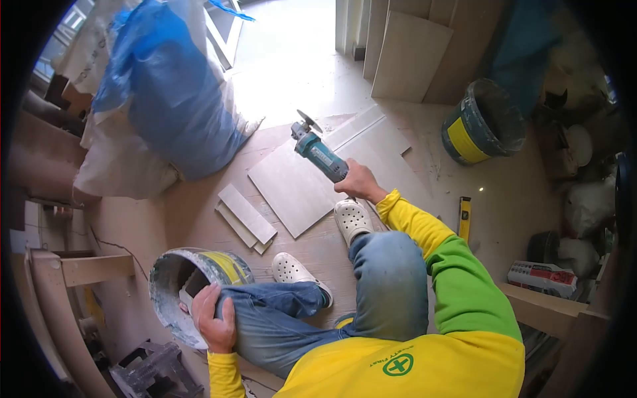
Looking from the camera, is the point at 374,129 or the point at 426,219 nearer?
the point at 426,219

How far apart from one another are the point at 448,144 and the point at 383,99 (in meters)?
0.36

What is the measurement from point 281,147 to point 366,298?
0.67 m

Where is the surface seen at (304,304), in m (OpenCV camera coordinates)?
(-0.045, 0.306, 0.553)

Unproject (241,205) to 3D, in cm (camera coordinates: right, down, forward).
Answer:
(-31.2, 1.9, 77.5)

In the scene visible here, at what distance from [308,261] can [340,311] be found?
0.826ft

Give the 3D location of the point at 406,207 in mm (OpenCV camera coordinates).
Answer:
(186, 15, 416)

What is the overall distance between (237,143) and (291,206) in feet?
1.15

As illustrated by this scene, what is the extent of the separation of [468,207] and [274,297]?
829mm

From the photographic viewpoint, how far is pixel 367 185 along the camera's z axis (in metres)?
0.49

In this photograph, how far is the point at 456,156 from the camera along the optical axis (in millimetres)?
749

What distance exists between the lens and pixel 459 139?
2.134 ft

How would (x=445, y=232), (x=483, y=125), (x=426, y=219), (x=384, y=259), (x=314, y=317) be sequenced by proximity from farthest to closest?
(x=314, y=317) → (x=483, y=125) → (x=426, y=219) → (x=445, y=232) → (x=384, y=259)

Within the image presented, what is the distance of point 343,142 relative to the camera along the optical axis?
78.5 cm

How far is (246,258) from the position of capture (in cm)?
76.1

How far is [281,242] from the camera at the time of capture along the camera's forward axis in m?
0.77

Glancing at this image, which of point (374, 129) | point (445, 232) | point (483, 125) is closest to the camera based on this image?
point (445, 232)

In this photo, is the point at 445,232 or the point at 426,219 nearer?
the point at 445,232

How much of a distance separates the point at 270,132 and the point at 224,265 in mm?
559

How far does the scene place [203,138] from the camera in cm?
59.6

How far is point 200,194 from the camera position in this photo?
803mm

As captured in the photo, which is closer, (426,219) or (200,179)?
(426,219)

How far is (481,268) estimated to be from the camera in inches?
9.25
